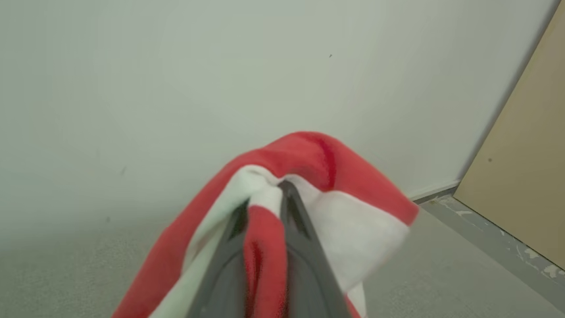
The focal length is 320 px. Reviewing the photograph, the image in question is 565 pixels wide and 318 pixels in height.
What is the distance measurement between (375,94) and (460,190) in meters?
0.848

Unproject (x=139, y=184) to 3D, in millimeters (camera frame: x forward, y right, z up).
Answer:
(536, -249, -43)

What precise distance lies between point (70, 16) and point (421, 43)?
72.2 cm

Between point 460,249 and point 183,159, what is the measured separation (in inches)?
19.39

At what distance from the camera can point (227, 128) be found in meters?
0.588

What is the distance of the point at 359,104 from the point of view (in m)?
0.767

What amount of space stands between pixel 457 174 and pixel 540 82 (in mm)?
411

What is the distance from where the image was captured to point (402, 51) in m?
0.765

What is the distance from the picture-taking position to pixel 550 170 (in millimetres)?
1126

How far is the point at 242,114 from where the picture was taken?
593 mm

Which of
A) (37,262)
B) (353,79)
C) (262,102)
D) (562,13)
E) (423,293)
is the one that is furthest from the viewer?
(562,13)

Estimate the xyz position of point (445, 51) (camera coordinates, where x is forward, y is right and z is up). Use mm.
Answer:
(860, 420, 276)

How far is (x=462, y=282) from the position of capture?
443 millimetres

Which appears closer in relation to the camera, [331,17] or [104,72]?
[104,72]

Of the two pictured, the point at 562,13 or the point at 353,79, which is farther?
the point at 562,13

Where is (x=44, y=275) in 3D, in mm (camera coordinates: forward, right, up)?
(301, -247, -120)

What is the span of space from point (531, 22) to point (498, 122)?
0.354 metres

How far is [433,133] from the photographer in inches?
40.67

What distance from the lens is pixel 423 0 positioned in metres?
0.720

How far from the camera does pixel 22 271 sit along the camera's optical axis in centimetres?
30.0

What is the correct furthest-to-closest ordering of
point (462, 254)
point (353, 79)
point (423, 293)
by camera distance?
point (353, 79), point (462, 254), point (423, 293)

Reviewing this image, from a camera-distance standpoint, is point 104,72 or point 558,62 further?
point 558,62

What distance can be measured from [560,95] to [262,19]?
43.16 inches
